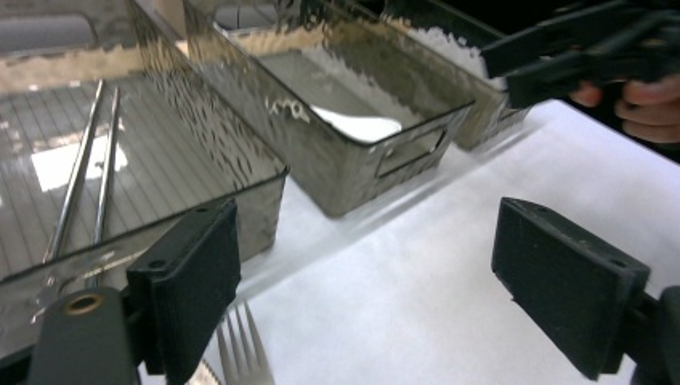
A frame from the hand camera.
depth reading for pixel column 667, row 263: 329 mm
pixel column 667, row 263 distance from pixel column 273, row 60: 471 mm
farthest of pixel column 15, row 149 and pixel column 555, row 170: pixel column 555, row 170
true distance pixel column 555, row 170 to pixel column 15, row 149: 512 mm
